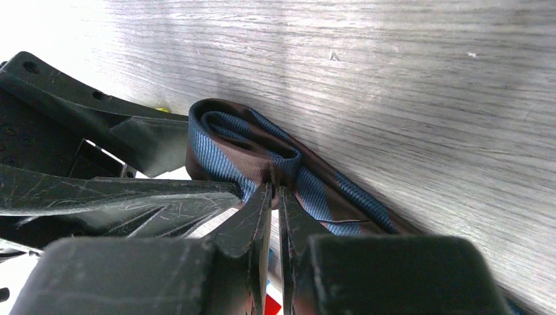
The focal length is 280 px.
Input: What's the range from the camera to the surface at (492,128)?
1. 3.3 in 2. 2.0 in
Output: 1
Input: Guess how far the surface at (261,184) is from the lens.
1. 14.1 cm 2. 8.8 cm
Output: 1
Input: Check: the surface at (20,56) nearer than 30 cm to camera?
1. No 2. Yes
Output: 2
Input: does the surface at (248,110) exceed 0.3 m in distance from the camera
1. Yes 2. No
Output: 2
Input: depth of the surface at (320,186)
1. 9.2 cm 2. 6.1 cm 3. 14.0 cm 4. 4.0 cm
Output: 3
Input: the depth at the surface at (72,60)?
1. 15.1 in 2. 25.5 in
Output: 1
